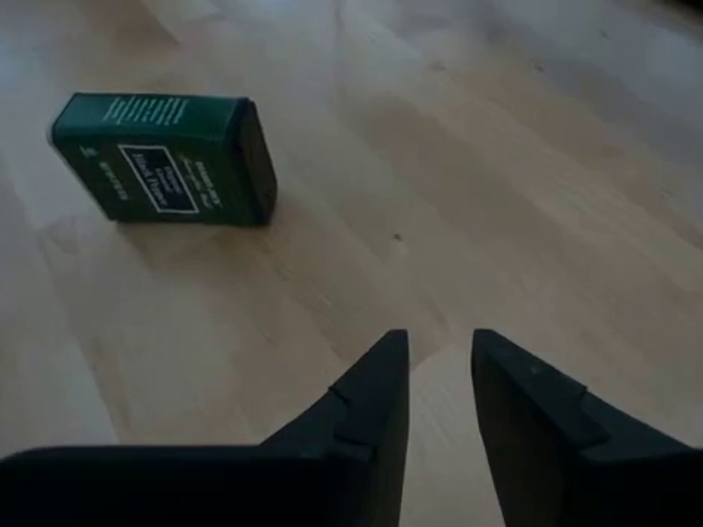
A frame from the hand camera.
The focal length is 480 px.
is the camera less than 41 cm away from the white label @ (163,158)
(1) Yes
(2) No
1
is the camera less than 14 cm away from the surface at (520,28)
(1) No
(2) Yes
1
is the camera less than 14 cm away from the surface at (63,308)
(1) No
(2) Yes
1
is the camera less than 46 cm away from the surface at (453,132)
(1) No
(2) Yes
2
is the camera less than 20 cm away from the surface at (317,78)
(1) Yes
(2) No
2
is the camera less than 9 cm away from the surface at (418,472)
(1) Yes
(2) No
2
